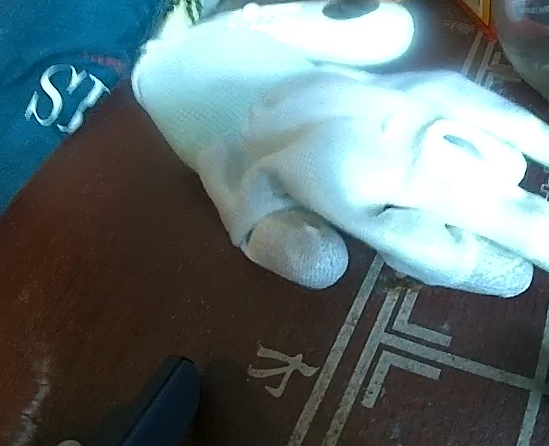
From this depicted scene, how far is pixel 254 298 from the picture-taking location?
125 millimetres

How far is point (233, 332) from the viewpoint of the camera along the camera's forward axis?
119 mm

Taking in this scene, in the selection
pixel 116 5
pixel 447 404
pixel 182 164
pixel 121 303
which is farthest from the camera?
pixel 116 5

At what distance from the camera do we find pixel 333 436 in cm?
9.5

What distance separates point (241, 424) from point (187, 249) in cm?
6.2

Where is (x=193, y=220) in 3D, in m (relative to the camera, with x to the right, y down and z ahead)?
(-0.029, -0.001, 0.149)

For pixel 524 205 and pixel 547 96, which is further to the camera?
pixel 547 96

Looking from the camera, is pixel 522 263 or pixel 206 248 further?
pixel 206 248

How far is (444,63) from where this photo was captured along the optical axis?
0.599 feet

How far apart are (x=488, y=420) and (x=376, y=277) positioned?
0.172ft

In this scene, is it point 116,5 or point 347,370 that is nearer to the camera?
point 347,370

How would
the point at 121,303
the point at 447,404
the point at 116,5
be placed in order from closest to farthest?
the point at 447,404 < the point at 121,303 < the point at 116,5

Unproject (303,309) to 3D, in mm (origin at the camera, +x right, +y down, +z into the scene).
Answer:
(8, 25, 119)

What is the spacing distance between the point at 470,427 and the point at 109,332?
113 mm

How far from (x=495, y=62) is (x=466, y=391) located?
6.41 inches

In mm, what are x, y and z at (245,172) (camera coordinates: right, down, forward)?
(-8, -14, 118)

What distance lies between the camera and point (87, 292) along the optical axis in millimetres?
140

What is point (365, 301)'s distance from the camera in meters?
0.116

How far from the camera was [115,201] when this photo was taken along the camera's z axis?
0.165m

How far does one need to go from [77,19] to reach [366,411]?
0.280m

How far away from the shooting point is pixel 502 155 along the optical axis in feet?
0.337

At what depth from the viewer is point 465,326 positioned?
105 mm

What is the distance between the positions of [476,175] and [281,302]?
6.6cm
